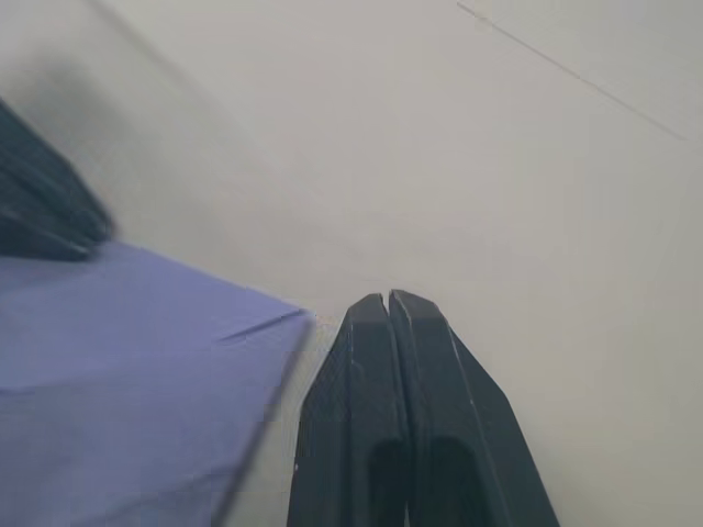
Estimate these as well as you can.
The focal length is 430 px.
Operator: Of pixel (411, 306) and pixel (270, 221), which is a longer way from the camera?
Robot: I think pixel (270, 221).
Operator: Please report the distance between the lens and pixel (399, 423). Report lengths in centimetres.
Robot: Looks like 5.9 centimetres.
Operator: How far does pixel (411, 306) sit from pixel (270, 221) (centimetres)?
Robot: Roughly 6.5 centimetres.
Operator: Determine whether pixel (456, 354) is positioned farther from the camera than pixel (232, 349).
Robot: no
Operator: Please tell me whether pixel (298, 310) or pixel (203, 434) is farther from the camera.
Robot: I'd go with pixel (298, 310).
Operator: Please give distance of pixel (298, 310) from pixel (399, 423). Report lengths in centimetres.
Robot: Around 5.2 centimetres.
